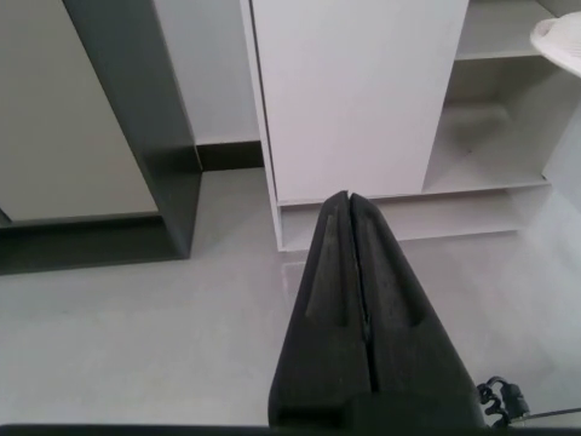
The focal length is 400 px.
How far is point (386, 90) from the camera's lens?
48.6 centimetres

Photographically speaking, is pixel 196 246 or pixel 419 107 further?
pixel 196 246

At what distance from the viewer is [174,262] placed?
28.81 inches

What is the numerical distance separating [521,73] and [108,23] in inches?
24.82

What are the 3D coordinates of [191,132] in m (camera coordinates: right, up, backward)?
(-0.193, 0.167, -0.803)

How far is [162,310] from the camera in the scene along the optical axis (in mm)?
672

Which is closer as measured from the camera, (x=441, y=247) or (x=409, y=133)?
(x=409, y=133)

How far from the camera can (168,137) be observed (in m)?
0.666

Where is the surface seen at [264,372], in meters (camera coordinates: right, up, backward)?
(-0.038, -0.229, -0.594)

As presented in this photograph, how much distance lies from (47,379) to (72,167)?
32.0 centimetres

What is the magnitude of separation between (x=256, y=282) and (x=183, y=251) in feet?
0.446

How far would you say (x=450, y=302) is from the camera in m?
0.646

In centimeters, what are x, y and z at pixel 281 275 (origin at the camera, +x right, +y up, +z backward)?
(-1.6, -10.0, -70.1)

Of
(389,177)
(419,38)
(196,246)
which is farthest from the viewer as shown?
(196,246)

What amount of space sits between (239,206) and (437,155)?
38.6 centimetres

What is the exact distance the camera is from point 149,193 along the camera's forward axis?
595 millimetres

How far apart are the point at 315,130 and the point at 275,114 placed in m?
0.057

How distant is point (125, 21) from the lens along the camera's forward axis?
52.5 centimetres

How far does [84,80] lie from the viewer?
0.464 meters

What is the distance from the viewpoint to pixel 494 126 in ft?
2.292

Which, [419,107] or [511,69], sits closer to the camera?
[419,107]

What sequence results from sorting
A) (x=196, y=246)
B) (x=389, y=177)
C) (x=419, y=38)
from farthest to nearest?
(x=196, y=246) > (x=389, y=177) > (x=419, y=38)

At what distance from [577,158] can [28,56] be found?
701 millimetres
